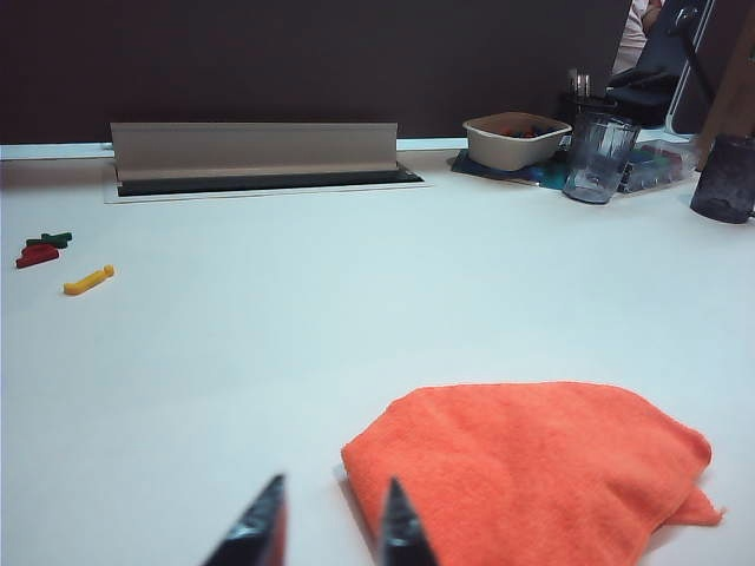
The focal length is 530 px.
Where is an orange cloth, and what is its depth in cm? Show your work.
Location: (520, 474)
Opposite edges: (348, 474), (698, 474)
Size in pixels = 698 - 348 = 350 px
Physical size ≈ 19.5 cm
Depth = focal length × physical size / size in pixels = 530 × 19.5 / 350 = 29.5 cm
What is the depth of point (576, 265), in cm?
53.8
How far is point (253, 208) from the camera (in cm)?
58.4
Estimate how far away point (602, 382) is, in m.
0.38
